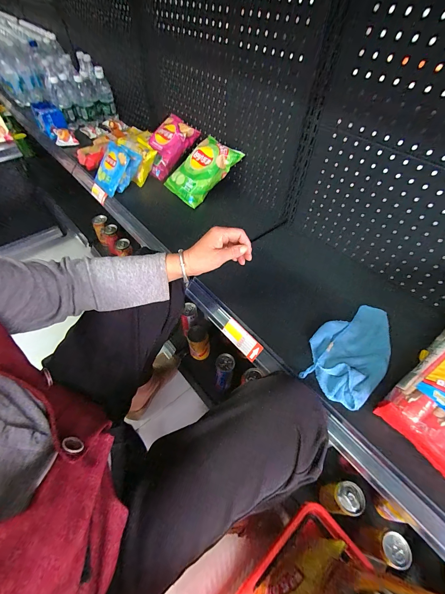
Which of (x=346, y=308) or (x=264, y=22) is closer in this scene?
(x=264, y=22)

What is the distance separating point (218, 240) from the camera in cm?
46.0

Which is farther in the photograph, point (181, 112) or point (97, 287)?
point (181, 112)

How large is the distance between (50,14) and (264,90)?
120.3 cm

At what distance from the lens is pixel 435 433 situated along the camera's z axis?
0.353 meters

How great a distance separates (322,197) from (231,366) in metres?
0.480

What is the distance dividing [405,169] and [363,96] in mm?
153

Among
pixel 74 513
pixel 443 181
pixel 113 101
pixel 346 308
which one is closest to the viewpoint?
pixel 74 513

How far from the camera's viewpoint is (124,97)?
1.032 m

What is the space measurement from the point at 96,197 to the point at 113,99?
1.829 ft

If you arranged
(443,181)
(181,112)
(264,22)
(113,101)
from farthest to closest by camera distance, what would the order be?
(113,101) > (181,112) > (264,22) > (443,181)

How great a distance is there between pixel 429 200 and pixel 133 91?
1.073 m

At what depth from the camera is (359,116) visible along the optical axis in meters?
0.484

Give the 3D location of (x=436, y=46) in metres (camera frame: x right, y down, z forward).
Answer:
(0.302, -0.353, 0.361)

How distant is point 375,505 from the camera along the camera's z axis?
0.577 meters

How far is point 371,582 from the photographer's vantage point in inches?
13.51

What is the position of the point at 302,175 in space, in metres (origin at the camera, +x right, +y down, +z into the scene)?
(0.198, -0.302, 0.635)

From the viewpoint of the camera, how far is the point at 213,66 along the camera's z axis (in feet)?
2.131

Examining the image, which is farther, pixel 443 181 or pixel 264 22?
pixel 264 22

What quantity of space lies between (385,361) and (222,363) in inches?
14.69

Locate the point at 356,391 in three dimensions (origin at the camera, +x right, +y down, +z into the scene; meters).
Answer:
(0.224, 0.158, 0.427)

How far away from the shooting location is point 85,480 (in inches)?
11.62

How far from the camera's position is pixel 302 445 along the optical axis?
34.1 centimetres
